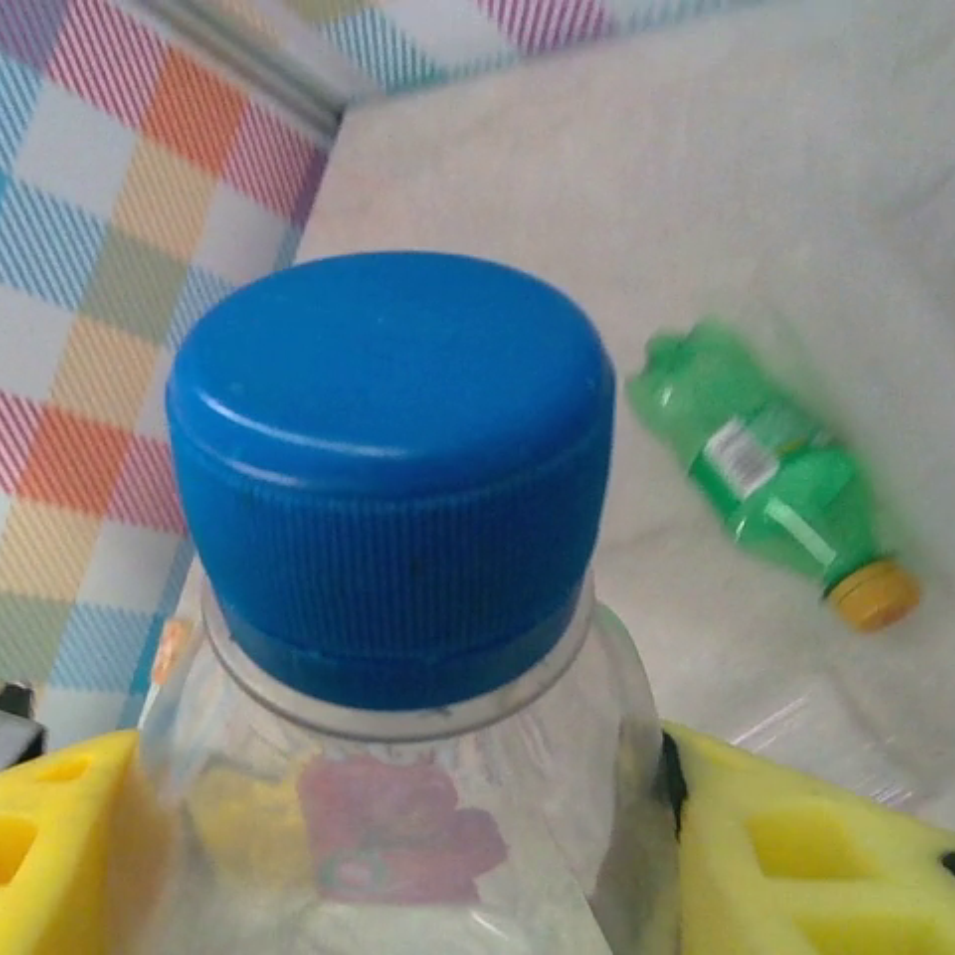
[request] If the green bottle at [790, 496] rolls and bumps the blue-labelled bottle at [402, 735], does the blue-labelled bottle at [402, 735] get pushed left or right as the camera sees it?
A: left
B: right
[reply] A
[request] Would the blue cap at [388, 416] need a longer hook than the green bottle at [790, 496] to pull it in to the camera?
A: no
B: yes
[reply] A
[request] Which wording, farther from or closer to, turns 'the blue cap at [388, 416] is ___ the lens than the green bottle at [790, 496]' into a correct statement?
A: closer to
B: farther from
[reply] A
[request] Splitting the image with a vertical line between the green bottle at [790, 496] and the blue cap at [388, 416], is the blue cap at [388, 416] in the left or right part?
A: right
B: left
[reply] B
